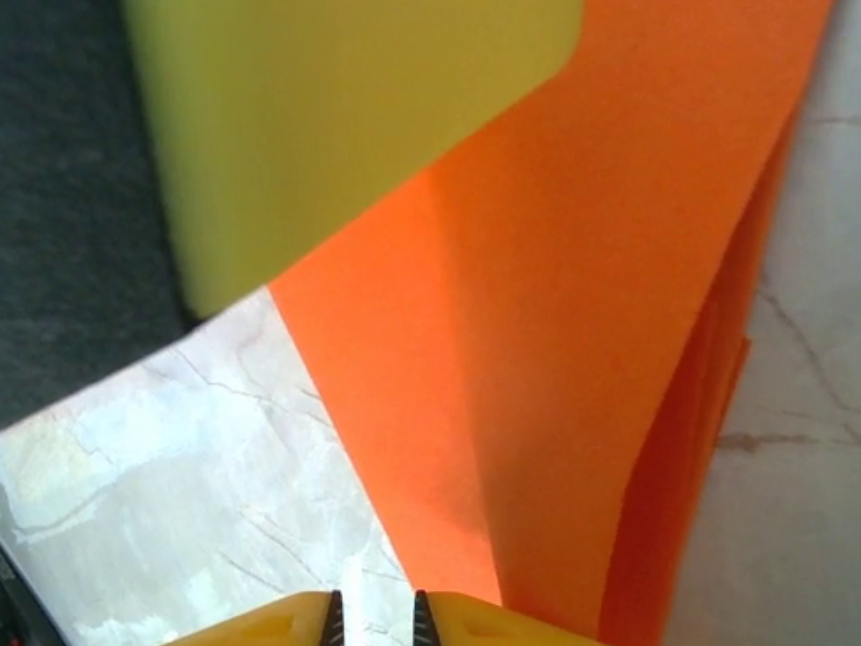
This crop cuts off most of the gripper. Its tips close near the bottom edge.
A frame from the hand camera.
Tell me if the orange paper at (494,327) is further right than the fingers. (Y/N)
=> Y
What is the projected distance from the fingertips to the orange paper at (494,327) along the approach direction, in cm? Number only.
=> 1.2
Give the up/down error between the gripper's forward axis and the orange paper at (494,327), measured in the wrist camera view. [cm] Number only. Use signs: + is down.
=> -3.8
